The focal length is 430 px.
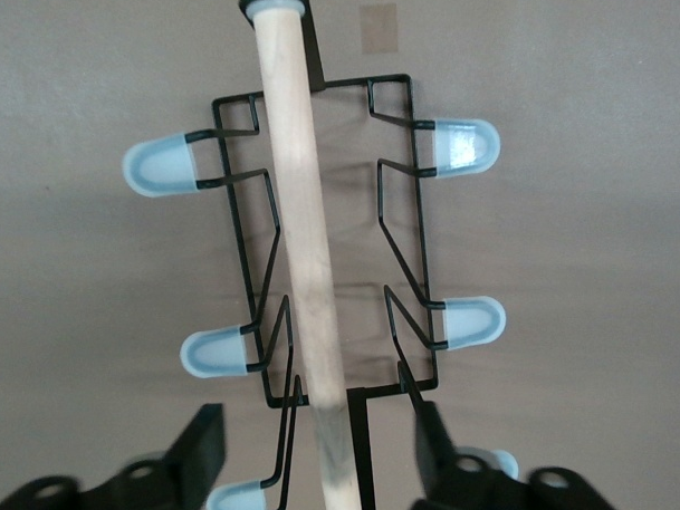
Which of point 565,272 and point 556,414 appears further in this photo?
point 556,414

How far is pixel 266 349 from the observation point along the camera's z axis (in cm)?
33.2

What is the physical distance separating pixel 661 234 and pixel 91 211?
0.413 m

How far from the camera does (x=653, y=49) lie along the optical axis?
0.282m

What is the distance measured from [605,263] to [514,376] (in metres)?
0.110

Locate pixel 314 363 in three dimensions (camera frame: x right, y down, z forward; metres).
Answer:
(-0.008, 0.036, 0.144)

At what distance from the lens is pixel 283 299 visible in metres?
0.323

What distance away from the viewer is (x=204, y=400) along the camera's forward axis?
34.3 centimetres

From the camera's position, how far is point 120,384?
34.0 centimetres

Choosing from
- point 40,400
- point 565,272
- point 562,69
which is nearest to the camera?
point 562,69

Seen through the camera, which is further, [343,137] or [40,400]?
[40,400]

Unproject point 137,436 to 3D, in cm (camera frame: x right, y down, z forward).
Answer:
(-16.4, 14.8, 35.1)

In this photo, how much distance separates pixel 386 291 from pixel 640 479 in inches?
10.87

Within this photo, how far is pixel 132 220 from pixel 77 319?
0.091 m

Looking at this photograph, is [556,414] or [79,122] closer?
[79,122]

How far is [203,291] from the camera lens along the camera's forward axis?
0.322 m

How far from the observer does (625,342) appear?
1.082 ft

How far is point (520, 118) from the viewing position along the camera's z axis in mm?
293

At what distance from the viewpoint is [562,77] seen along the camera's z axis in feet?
0.939

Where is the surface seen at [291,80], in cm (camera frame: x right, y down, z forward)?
(-1.4, -5.0, 12.5)

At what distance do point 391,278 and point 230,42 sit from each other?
7.64 inches

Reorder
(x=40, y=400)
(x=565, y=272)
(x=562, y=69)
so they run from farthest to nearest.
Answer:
(x=40, y=400) > (x=565, y=272) > (x=562, y=69)

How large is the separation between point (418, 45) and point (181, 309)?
0.823ft
